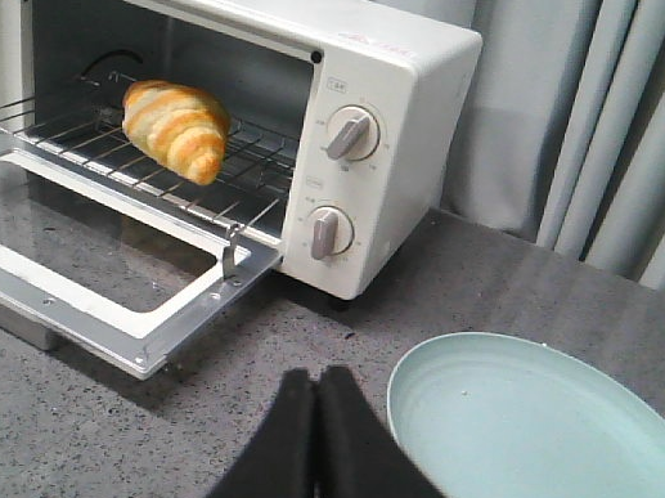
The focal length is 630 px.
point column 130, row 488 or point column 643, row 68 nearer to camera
Point column 130, row 488 is the nearer one.

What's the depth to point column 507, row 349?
Point column 507, row 349 sits about 47.8 cm away.

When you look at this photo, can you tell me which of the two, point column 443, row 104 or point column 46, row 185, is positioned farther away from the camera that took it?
That would be point column 46, row 185.

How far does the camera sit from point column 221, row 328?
About 45.4 cm from the camera.

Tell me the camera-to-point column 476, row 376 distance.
It's about 46.0 cm away.

